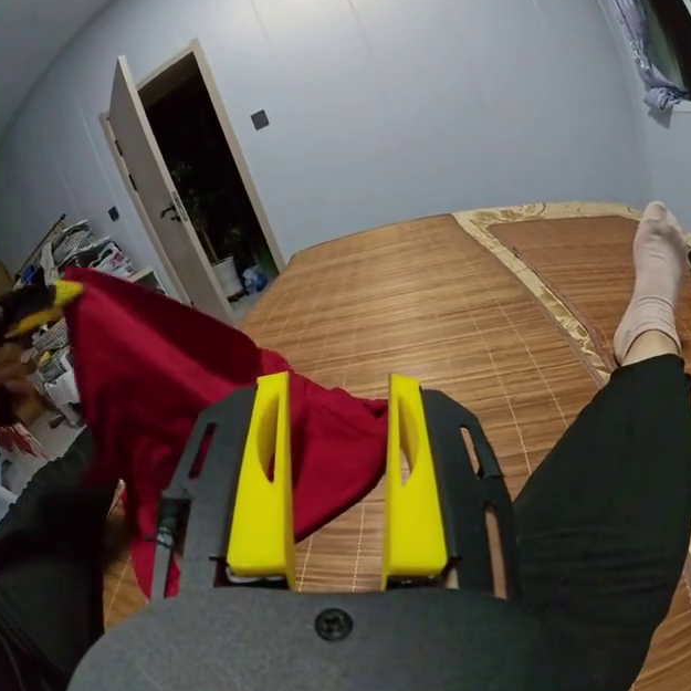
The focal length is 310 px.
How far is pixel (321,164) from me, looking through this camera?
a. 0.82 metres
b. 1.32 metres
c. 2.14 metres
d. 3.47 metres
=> c
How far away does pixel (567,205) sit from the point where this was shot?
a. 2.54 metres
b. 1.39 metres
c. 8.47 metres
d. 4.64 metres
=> b
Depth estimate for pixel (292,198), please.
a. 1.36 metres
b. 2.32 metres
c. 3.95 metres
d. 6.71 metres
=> b
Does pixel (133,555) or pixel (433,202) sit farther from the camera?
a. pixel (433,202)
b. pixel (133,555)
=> a
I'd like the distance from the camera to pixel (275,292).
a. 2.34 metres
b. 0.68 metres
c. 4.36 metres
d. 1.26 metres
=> d
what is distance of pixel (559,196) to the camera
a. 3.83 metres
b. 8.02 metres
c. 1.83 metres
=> c
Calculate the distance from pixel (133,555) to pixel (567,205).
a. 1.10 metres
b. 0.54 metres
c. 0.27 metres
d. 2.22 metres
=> d
